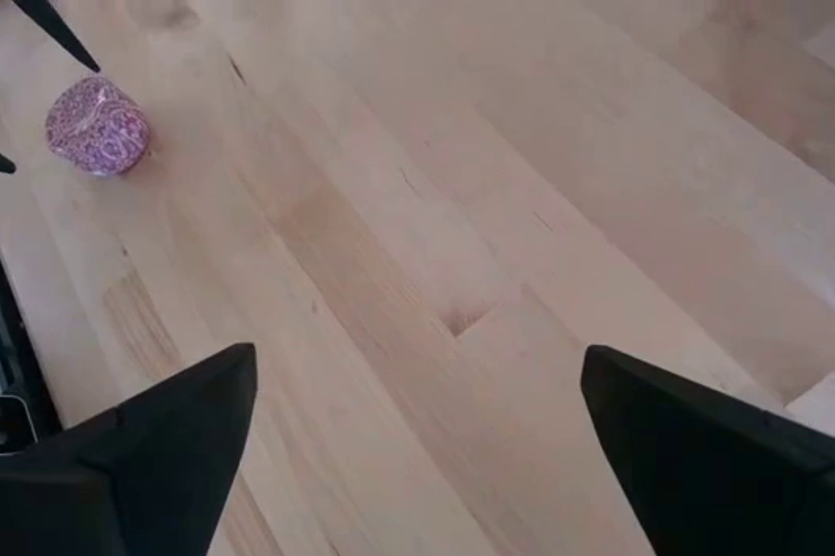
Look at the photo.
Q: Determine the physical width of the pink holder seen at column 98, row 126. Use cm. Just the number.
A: 6.9
